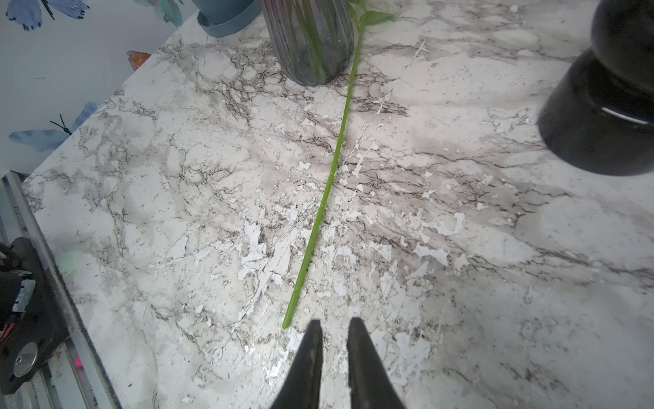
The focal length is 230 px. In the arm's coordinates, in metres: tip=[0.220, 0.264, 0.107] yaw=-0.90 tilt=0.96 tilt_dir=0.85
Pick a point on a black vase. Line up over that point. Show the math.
Black vase: pixel (597, 116)
Where the gripper would land: (360, 331)
Gap right in the picture ≈ 0.176 m
Gap up in the picture ≈ 0.125 m
Picture right, in the arm's axes = (cos(yaw), sin(yaw)) = (cos(-0.90), sin(-0.90)) = (0.622, -0.783)
Picture up, in the arm's axes = (-sin(yaw), cos(yaw)) = (0.783, 0.622)
Move = gap right × picture right + gap up × picture up = 0.176 × (0.622, -0.783) + 0.125 × (0.783, 0.622) = (0.207, -0.060) m
Goal = tip + move = (0.220, 0.264) + (0.207, -0.060) = (0.427, 0.204) m
Length of the move = √(0.207² + (-0.060)²) = 0.216 m
Lined up before the move (within 0.02 m)? 0.216 ≥ 0.02, so no
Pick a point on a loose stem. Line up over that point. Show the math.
Loose stem: pixel (332, 173)
Where the gripper would land: (360, 331)
Gap right in the picture ≈ -0.020 m
Gap up in the picture ≈ 0.134 m
Picture right, in the arm's axes = (cos(yaw), sin(yaw)) = (cos(-0.90), sin(-0.90)) = (0.622, -0.783)
Picture up, in the arm's axes = (-sin(yaw), cos(yaw)) = (0.783, 0.622)
Move = gap right × picture right + gap up × picture up = -0.020 × (0.622, -0.783) + 0.134 × (0.783, 0.622) = (0.092, 0.099) m
Goal = tip + move = (0.220, 0.264) + (0.092, 0.099) = (0.312, 0.363) m
Length of the move = √(0.092² + 0.099²) = 0.135 m
Lined up before the move (within 0.02 m)? 0.135 ≥ 0.02, so no
